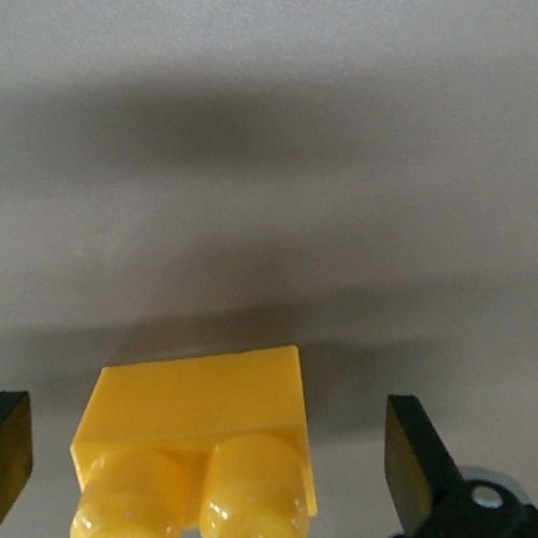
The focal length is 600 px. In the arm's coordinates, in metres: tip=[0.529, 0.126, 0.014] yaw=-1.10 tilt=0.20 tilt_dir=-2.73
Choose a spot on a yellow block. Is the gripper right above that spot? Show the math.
Yellow block: at (198, 451)
Going straight down, the gripper lands at: (211, 408)
Gap right in the image ≈ -0.003 m
Gap up in the image ≈ -0.005 m
Image right, in the arm's axes = (cos(yaw), sin(yaw)) = (cos(-1.10), sin(-1.10)) = (0.454, -0.891)
Image up, in the arm's axes = (-sin(yaw), cos(yaw)) = (0.891, 0.454)
Move = gap right · image right + gap up · image up = -0.003 · (0.454, -0.891) + (-0.005) · (0.891, 0.454) = (-0.006, 0.000) m
Target = tip + move = (0.529, 0.126) + (-0.006, 0.000) = (0.523, 0.126) m
Length of the move = √((-0.006)² + 0.000²) = 0.006 m
Lined up (within 0.02 m)? 0.006 < 0.02, so yes
